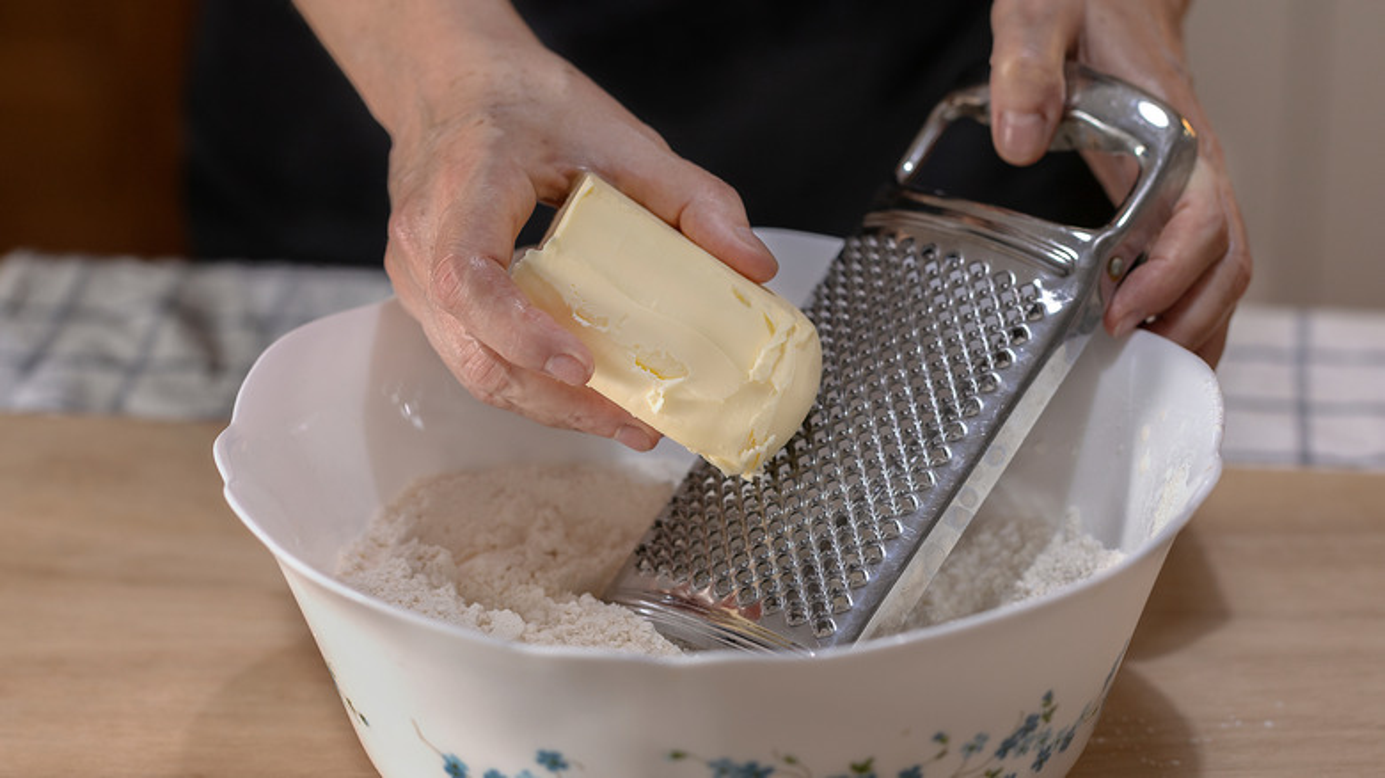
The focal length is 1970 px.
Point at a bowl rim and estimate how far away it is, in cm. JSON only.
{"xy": [704, 659], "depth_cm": 45.0}
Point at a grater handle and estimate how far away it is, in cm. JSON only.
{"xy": [1091, 130], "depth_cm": 61.6}
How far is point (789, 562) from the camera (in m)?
0.56
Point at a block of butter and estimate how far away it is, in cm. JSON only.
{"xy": [675, 331], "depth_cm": 54.3}
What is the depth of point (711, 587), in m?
0.57
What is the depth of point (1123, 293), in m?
0.59
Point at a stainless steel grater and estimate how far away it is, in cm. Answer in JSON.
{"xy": [906, 396], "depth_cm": 58.5}
